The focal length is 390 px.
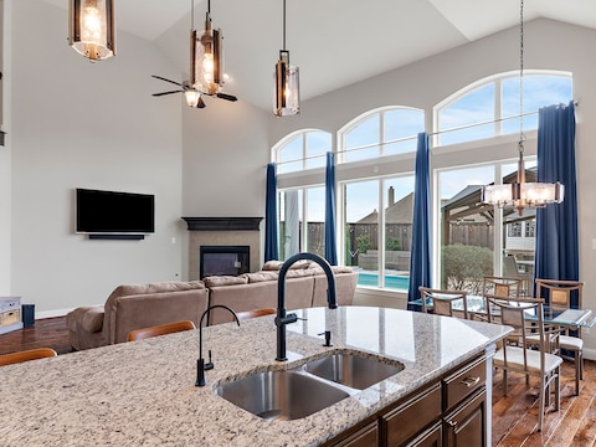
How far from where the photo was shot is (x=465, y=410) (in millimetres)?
1633

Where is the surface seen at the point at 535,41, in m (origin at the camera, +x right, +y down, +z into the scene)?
(2.96, -2.26, 4.79)

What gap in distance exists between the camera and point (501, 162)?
5.10 meters

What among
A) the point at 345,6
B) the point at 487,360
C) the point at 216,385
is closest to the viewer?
the point at 216,385

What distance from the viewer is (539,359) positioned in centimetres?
290

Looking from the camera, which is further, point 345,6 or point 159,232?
point 159,232

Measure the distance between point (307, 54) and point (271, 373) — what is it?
5925 mm

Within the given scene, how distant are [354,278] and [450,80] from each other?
325 centimetres

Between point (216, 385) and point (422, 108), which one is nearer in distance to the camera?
point (216, 385)

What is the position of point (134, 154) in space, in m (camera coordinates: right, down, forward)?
(-3.21, -1.35, 7.97)

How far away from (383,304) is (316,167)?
10.1ft

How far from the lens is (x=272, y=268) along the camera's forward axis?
23.2 ft

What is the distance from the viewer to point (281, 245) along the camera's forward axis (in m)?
8.45

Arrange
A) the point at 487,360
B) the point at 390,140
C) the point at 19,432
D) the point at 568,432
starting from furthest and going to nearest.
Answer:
the point at 390,140
the point at 568,432
the point at 487,360
the point at 19,432

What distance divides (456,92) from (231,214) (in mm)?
5132

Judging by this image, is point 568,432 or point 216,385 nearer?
point 216,385

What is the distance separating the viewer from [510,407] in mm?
3059

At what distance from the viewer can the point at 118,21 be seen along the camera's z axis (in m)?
7.41

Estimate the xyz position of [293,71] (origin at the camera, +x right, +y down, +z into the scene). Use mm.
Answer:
(-23, -1018, 2668)

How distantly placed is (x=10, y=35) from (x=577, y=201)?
27.9ft

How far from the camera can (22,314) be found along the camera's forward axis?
20.3 ft

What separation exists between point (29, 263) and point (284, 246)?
14.8 ft

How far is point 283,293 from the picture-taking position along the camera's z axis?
151 centimetres
